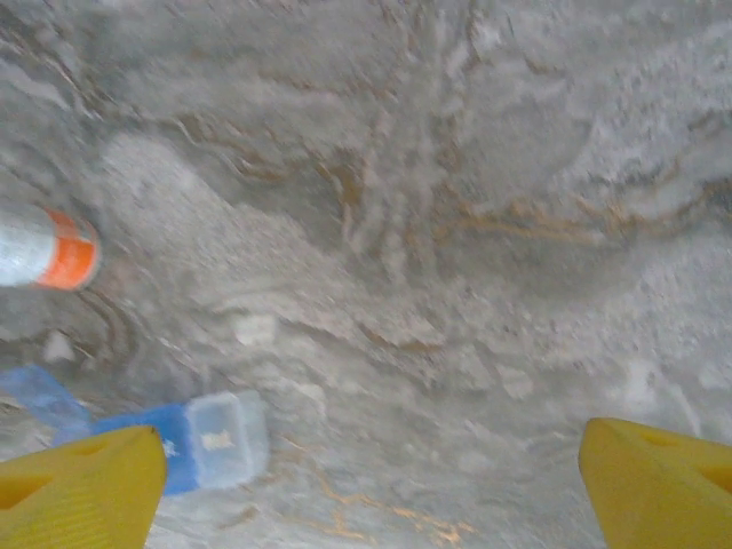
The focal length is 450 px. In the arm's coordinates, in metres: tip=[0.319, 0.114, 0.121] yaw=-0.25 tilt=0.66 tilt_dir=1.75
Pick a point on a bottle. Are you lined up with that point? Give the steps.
Bottle: pixel (46, 246)
Where the gripper would land if lowered vertically: (448, 389)
Gap right in the image ≈ -0.194 m
Gap up in the image ≈ 0.073 m
Image right, in the arm's axes = (cos(yaw), sin(yaw)) = (cos(-0.25), sin(-0.25)) = (0.969, -0.247)
Image up, in the arm's axes = (-sin(yaw), cos(yaw)) = (0.247, 0.969)
Move = gap right · image right + gap up · image up = -0.194 · (0.969, -0.247) + 0.073 · (0.247, 0.969) = (-0.170, 0.119) m
Goal = tip + move = (0.319, 0.114) + (-0.170, 0.119) = (0.149, 0.233) m
Distance to move = √((-0.170)² + 0.119²) = 0.208 m
Lined up (within 0.02 m)? 0.208 ≥ 0.02, so no
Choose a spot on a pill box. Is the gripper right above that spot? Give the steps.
Pill box: pixel (216, 440)
Where the gripper would land if lowered vertically: (448, 389)
Gap right in the image ≈ -0.100 m
Gap up in the image ≈ -0.020 m
Image right, in the arm's axes = (cos(yaw), sin(yaw)) = (cos(-0.25), sin(-0.25)) = (0.969, -0.247)
Image up, in the arm's axes = (-sin(yaw), cos(yaw)) = (0.247, 0.969)
Move = gap right · image right + gap up · image up = -0.100 · (0.969, -0.247) + (-0.020) · (0.247, 0.969) = (-0.102, 0.005) m
Goal = tip + move = (0.319, 0.114) + (-0.102, 0.005) = (0.217, 0.119) m
Distance to move = √((-0.102)² + 0.005²) = 0.102 m
Lined up (within 0.02 m)? 0.102 ≥ 0.02, so no
